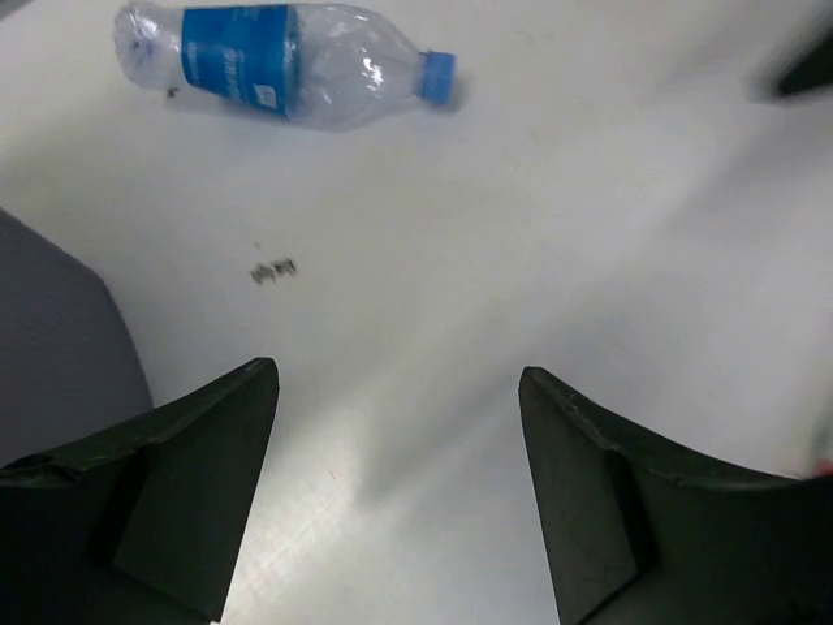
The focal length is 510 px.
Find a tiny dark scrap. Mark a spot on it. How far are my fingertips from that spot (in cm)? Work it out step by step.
Where the fingertips would meet: pixel (395, 374), depth ≈ 14.9 cm
Tiny dark scrap: pixel (284, 267), depth ≈ 34.1 cm
Forward = object depth − fingertip depth = 34.1 − 14.9 = 19.2 cm
Right of the fingertips ≈ -8.2 cm
Down from the fingertips ≈ -5.0 cm
Distance = √(forward² + right² + down²) = √(19.2² + (-8.2)² + (-5.0)²) = 21.5 cm
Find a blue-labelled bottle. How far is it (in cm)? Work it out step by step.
Pixel: (328, 65)
Edges: (119, 63), (454, 68)
Apparent size = √((454 − 119)² + (68 − 63)²) = 335 px
Actual size ≈ 23.5 cm
Distance from the camera = focal length × actual size ÷ apparent size = 510 × 23.5 ÷ 335 = 35.8 cm
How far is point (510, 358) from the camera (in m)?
0.323
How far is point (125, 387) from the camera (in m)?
0.287
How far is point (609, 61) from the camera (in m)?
0.377
